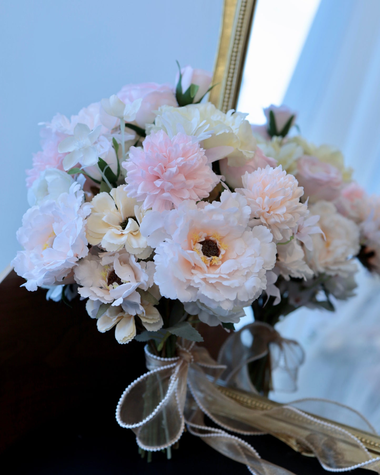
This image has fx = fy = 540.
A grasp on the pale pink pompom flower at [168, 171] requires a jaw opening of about 6.8 centimeters.
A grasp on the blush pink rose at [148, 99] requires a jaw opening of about 5.4 centimeters.
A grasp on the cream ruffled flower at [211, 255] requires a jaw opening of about 10.9 centimeters.
